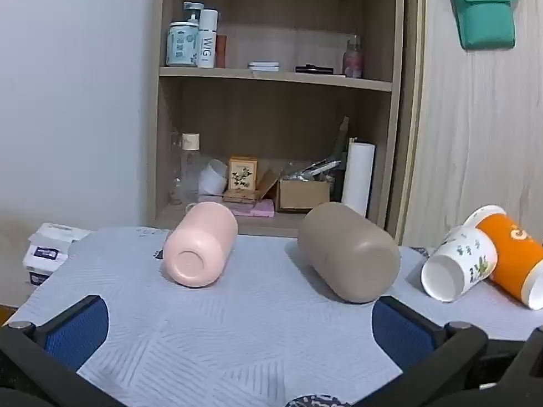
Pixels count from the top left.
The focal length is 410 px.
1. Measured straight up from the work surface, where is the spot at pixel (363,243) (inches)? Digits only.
2.5
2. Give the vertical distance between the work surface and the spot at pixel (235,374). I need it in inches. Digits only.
0.0
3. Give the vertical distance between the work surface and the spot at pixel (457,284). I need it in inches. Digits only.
0.9
